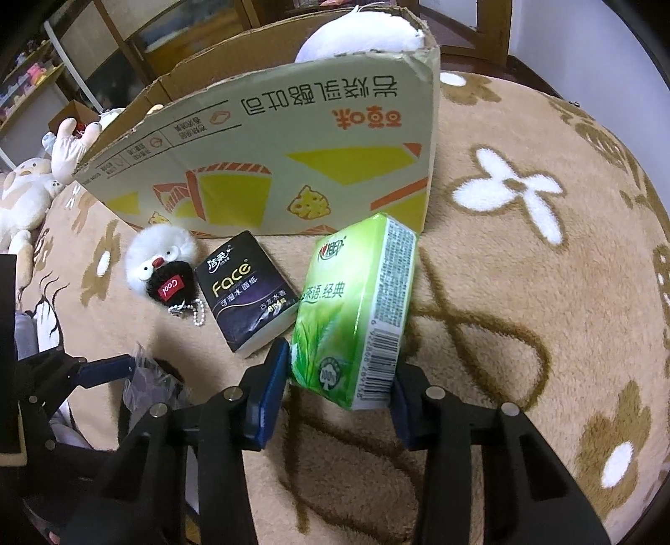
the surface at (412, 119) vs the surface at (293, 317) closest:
The surface at (412, 119)
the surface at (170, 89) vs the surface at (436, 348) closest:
The surface at (436, 348)
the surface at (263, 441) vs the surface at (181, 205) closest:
The surface at (263, 441)
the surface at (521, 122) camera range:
16.9 cm
